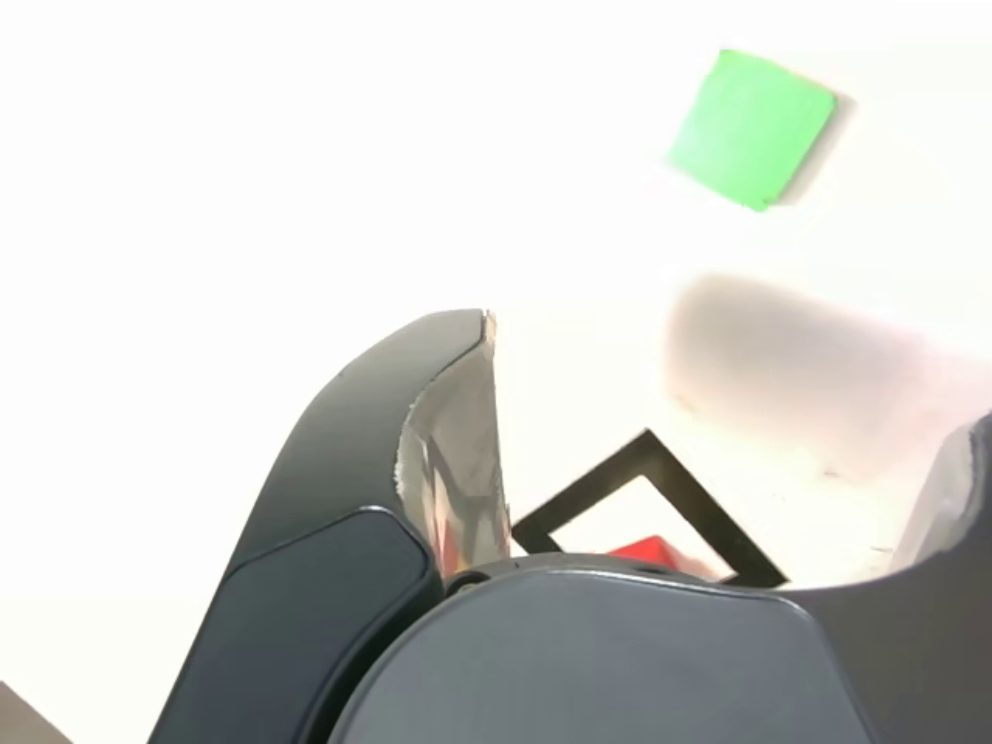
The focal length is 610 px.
To fit around the green cube, the fingers should spread 1.6 inches.
